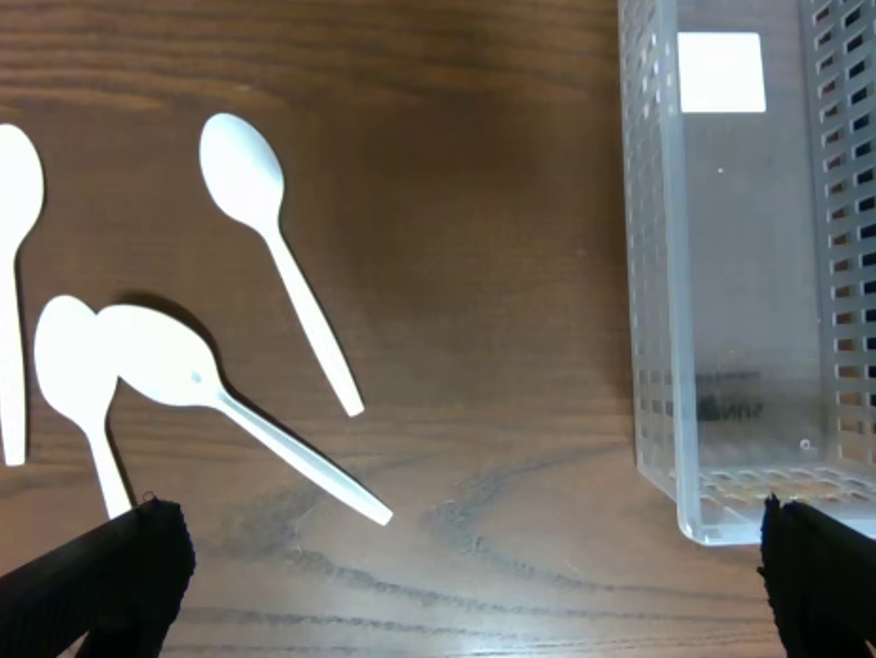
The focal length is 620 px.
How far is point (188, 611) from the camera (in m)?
0.293
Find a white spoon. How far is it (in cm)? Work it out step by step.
Pixel: (164, 357)
Opposite edges: (100, 312), (384, 525)
Apparent size = √((384 - 100)² + (525 - 312)²) = 355 px
True size ≈ 17.4 cm
Distance = focal length · true size / apparent size = 620 · 17.4 / 355 = 30.4 cm
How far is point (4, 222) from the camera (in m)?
0.301
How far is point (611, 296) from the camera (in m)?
0.320
